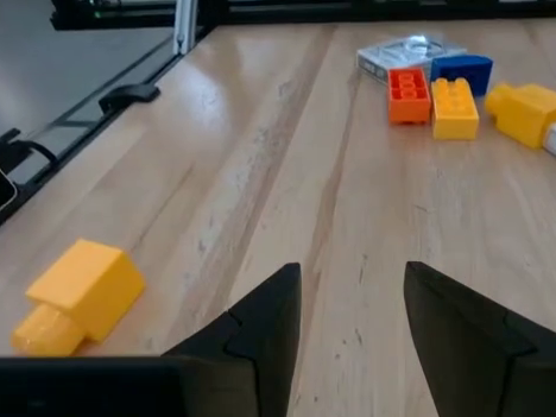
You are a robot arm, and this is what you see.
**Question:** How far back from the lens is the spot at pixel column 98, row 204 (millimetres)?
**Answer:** 291 millimetres

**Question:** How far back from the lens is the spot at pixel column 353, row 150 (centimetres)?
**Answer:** 29.9 centimetres

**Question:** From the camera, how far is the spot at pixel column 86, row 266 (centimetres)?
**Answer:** 20.1 centimetres

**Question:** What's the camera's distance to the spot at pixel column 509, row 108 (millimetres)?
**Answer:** 278 millimetres

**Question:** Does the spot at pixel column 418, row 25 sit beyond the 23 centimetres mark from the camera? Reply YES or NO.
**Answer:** YES

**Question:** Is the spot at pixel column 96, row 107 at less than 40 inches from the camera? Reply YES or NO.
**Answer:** YES

